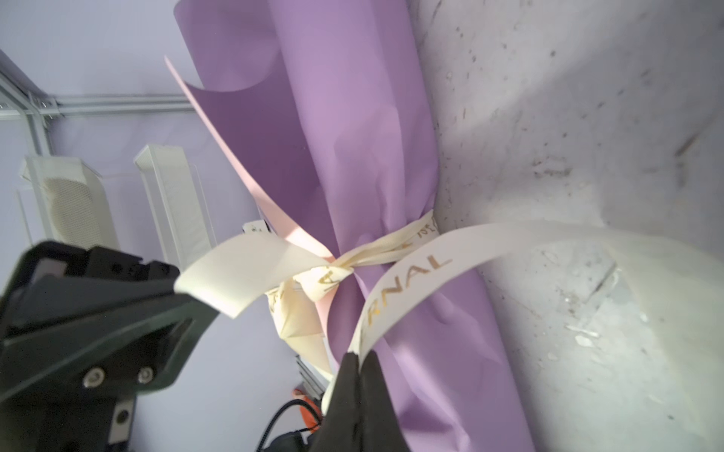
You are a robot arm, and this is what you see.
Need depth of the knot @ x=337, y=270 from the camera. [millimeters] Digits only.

119

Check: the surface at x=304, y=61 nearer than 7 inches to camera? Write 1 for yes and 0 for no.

1

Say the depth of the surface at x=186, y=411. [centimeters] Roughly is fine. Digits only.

60

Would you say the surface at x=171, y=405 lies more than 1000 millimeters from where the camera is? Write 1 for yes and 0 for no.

0

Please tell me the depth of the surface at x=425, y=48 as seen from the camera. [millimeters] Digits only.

141

